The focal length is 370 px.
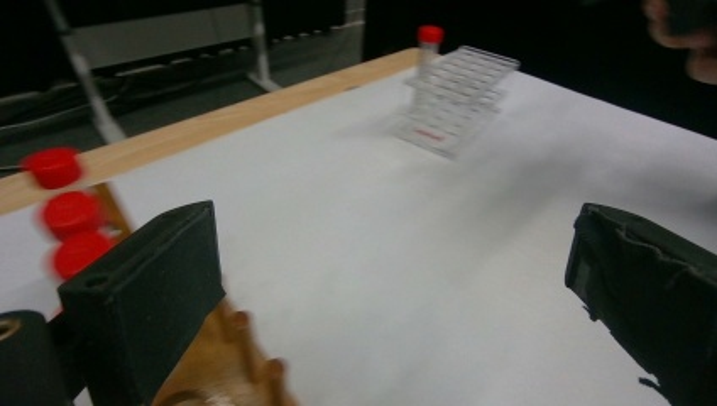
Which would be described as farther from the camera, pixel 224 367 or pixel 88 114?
pixel 88 114

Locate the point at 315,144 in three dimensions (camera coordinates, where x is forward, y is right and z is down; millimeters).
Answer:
(430, -51, -69)

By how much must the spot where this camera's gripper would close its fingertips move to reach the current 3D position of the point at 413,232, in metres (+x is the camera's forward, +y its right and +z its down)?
(0.220, 0.040, 0.019)

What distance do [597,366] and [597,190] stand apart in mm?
217

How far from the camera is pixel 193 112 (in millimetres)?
1670

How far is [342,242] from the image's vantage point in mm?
319

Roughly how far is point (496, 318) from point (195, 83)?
78.58 inches

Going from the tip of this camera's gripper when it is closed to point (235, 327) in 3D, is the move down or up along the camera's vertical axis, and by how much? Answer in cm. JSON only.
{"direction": "down", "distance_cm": 5.4}

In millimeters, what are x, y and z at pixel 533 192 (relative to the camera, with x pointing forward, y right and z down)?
(388, 185, -12)

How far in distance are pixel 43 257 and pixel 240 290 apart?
6.39 inches

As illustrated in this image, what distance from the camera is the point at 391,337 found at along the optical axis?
25.6cm

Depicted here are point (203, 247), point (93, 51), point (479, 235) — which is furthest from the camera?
point (93, 51)

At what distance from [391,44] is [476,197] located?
4.564ft

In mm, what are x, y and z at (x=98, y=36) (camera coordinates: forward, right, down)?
(1379, -983, -634)

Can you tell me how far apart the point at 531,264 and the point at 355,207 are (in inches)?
6.44

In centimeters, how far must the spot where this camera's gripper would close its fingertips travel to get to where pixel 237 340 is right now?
12.1

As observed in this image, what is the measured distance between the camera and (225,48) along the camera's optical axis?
2.15 m

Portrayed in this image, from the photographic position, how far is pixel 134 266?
6.1 centimetres

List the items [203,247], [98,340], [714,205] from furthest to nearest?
[714,205]
[203,247]
[98,340]

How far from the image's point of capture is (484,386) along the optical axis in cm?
23.3

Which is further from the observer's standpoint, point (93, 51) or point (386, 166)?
point (93, 51)

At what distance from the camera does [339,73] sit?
636 mm

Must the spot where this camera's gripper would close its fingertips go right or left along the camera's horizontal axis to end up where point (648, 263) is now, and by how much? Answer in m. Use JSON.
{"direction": "right", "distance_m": 0.044}

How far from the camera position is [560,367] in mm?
244

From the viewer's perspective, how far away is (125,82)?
181.0 centimetres

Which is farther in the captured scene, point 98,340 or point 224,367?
point 224,367

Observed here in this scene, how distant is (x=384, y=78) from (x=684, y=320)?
1.860 feet
